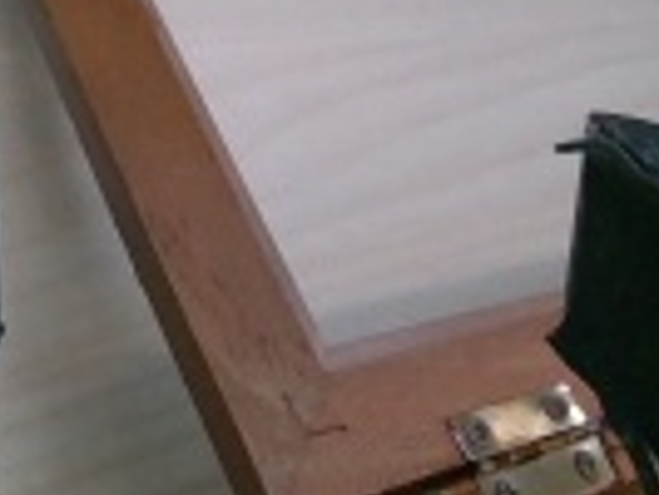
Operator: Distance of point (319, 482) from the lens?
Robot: ~143 mm
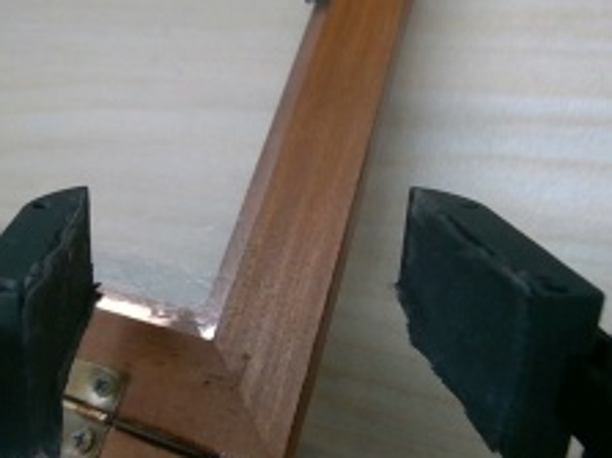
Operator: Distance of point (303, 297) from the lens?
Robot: ~108 mm
